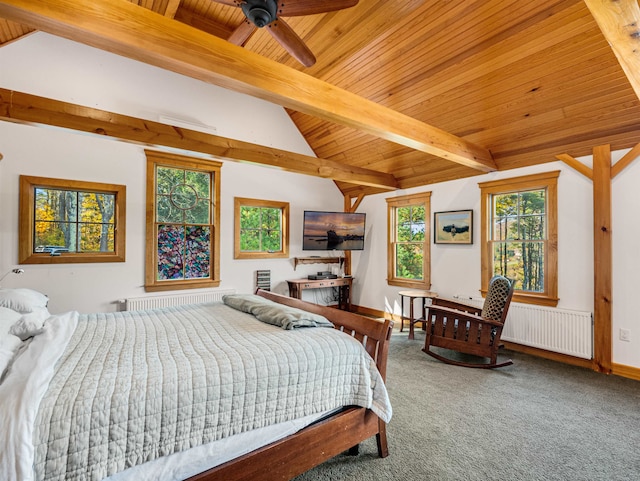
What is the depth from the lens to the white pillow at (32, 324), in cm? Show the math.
Edges: (9, 332), (50, 315)
Real span parallel to the image plane: about 25.9 cm
Span in the image = sqrt((50 - 9)^2 + (332 - 315)^2) = 44 px
Focal length: about 300 px
Depth = focal length * real span / span in the image = 300 * 25.9 / 44 = 176.6 cm
